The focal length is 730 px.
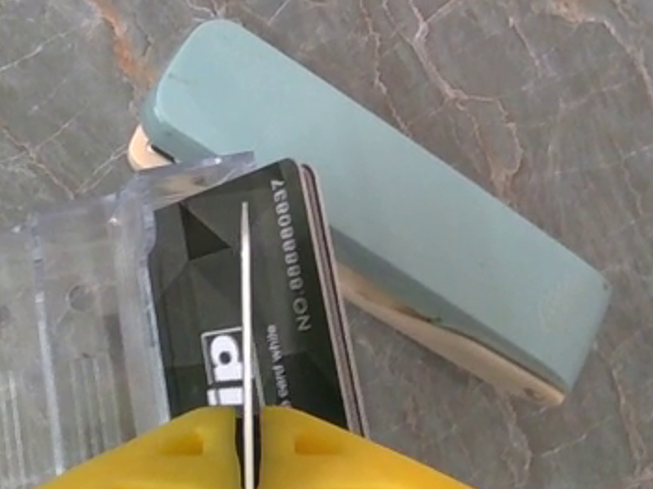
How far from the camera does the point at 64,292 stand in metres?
0.224

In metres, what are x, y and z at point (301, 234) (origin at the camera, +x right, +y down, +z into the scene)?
(-0.005, -0.002, 0.129)

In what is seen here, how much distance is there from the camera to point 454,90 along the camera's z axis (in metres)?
0.262

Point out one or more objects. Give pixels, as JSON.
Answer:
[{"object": "thin card", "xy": [241, 292]}]

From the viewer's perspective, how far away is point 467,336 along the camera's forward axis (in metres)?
0.216

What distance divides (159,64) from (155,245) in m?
0.110

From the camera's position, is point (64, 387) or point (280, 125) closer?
point (280, 125)

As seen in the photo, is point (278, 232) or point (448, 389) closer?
point (278, 232)

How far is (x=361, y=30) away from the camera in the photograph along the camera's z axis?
0.842ft

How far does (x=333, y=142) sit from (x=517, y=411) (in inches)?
4.80

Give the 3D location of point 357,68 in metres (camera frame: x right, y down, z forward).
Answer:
(0.011, -0.062, 0.255)

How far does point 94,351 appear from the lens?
8.82 inches

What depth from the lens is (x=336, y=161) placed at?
0.604 ft

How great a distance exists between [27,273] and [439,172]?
0.129m

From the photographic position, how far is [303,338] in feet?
0.424

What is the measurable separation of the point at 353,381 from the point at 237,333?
2.5cm

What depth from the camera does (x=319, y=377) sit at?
0.128m

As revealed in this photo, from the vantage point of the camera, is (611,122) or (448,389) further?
(611,122)
